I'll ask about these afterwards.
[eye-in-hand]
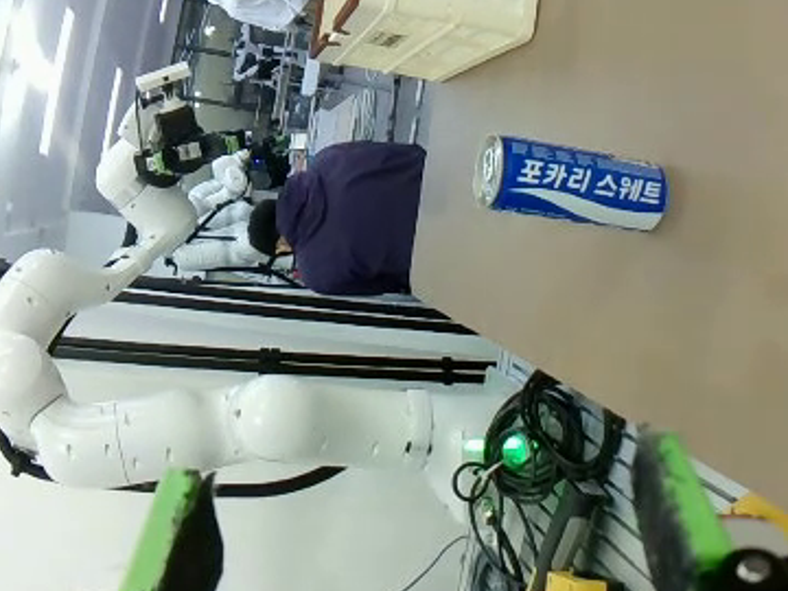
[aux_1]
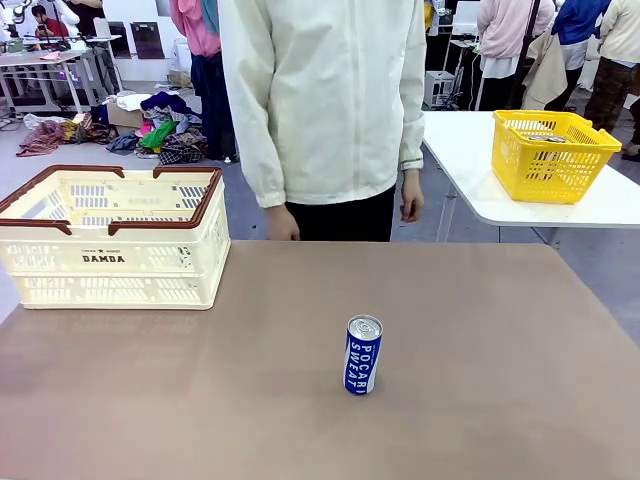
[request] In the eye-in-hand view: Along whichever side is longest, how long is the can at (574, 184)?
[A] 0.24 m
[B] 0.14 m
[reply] [B]
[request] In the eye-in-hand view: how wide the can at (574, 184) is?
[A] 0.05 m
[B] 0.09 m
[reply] [A]
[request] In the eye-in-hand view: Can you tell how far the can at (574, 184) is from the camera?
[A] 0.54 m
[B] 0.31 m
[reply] [A]
